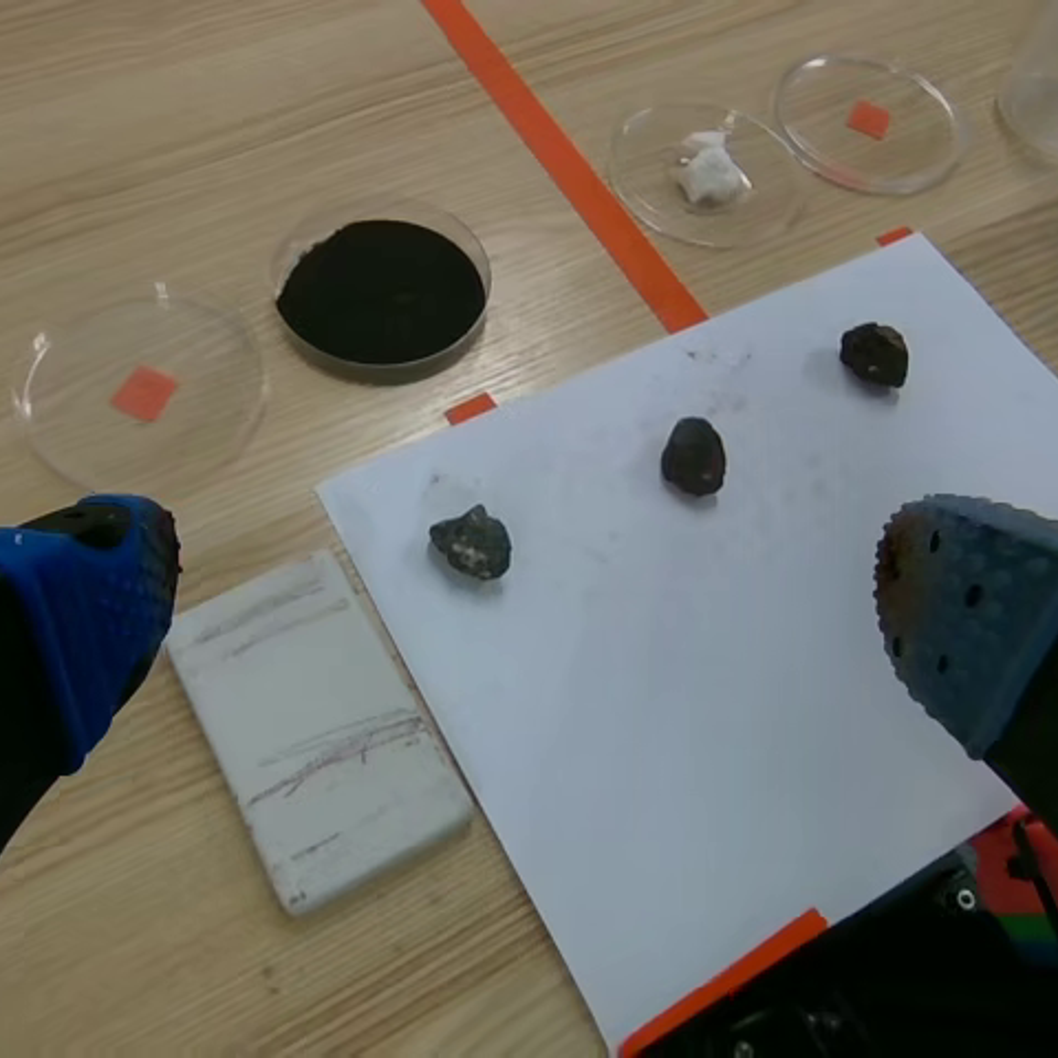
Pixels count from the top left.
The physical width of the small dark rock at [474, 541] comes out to 25 millimetres.
